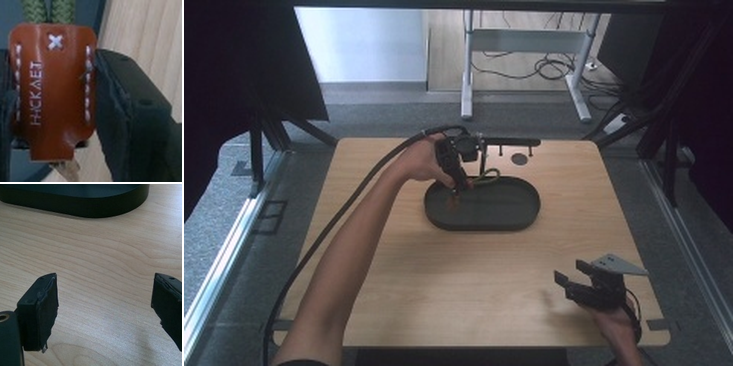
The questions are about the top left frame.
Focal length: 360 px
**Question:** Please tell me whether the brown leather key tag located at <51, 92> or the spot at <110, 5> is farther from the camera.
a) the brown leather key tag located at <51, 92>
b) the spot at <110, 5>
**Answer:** b) the spot at <110, 5>

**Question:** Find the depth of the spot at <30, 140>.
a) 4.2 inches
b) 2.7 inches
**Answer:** a) 4.2 inches

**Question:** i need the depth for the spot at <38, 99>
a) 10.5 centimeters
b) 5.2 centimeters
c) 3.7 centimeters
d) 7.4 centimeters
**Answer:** a) 10.5 centimeters

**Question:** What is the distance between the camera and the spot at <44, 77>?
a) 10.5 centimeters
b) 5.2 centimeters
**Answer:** a) 10.5 centimeters

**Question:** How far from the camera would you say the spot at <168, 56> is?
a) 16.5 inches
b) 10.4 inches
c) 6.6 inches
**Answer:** b) 10.4 inches

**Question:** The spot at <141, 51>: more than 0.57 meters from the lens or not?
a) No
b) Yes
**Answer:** a) No

